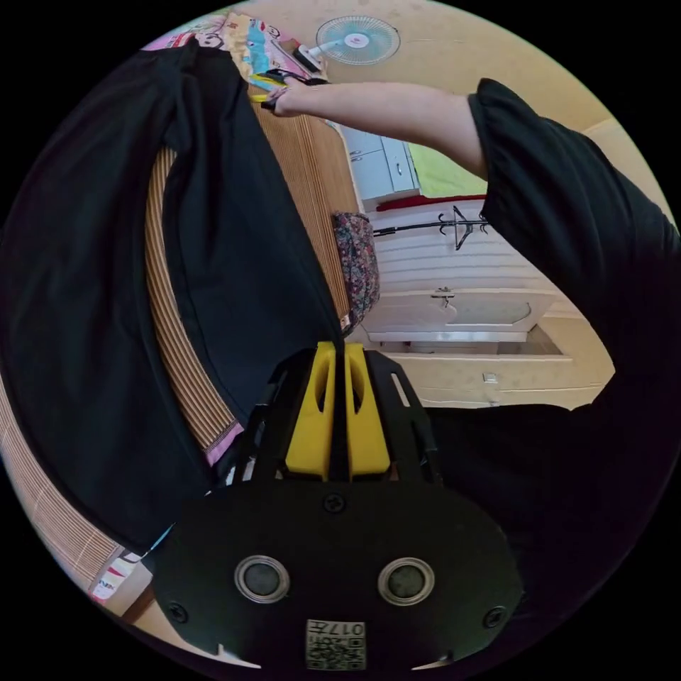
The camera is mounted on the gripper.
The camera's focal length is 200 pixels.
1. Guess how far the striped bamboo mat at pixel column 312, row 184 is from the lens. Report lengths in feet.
1.7
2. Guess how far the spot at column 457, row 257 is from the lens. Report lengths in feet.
6.1
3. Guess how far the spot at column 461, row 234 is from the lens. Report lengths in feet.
5.5
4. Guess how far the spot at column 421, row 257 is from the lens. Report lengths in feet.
6.7
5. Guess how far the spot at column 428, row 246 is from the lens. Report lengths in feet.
6.3
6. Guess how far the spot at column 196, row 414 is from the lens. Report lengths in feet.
0.9
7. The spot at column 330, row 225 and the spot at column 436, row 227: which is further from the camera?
spot at column 436, row 227
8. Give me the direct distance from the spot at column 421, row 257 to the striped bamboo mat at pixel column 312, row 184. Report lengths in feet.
6.1
